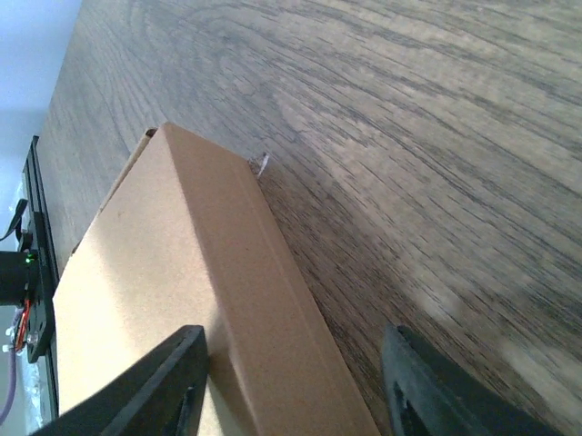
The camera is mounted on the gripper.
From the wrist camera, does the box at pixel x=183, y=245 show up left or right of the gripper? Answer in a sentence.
Measured against the claw, the box at pixel x=183, y=245 lies left.
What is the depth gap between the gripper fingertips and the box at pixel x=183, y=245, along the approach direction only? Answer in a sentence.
The forward distance from the fingertips along the gripper's pointing direction to the box at pixel x=183, y=245 is 2.6 cm.
